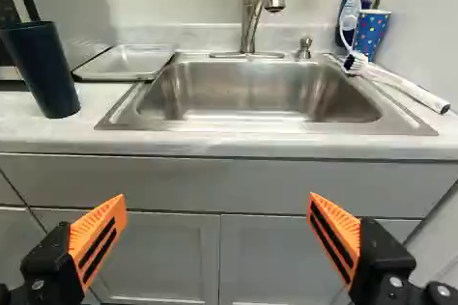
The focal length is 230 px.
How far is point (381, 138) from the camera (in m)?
0.400
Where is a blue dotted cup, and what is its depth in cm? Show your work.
Position in the image: (372, 25)
Endpoints: (355, 29), (383, 37)
Span in pixels = sqrt((383 - 355)**2 + (37 - 29)**2) = 29 px
Real span ~ 8.5 cm
Distance from the camera = focal length * real span / span in pixels = 230 * 8.5 / 29 = 67.4 cm
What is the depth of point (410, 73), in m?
0.599
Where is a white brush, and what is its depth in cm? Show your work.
Position in the image: (357, 64)
Endpoints: (346, 59), (448, 109)
Span in pixels = sqrt((448 - 346)**2 + (109 - 59)**2) = 114 px
Real span ~ 27.2 cm
Distance from the camera = focal length * real span / span in pixels = 230 * 27.2 / 114 = 54.9 cm
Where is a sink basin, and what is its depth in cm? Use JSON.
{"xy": [200, 95], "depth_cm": 82.8}
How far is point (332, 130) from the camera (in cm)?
41.9
